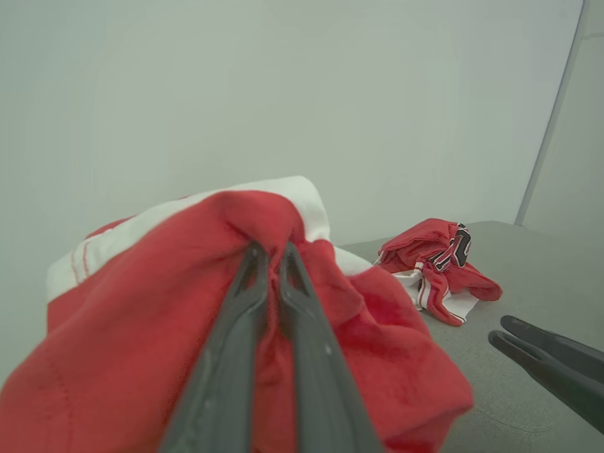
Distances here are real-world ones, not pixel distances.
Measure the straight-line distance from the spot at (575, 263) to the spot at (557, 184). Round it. 22 inches
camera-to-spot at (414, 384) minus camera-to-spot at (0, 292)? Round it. -12 inches
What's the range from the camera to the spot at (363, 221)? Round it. 36 inches
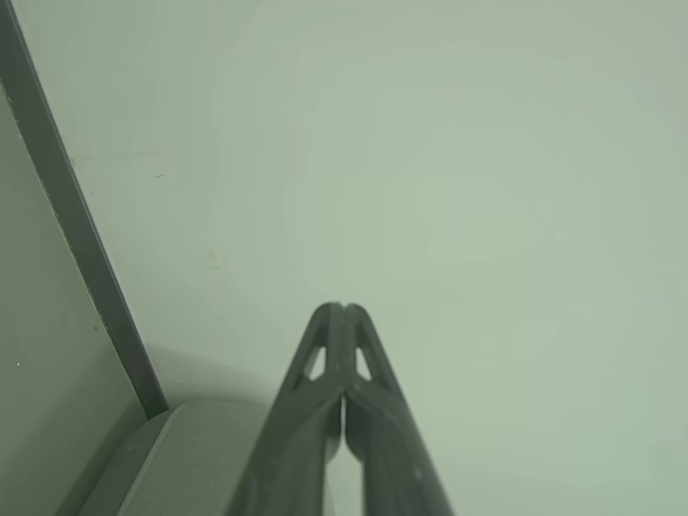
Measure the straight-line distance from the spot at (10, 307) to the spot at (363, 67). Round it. 20 inches
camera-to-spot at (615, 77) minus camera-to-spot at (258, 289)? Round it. -7 inches
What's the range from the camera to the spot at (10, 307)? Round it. 22 inches
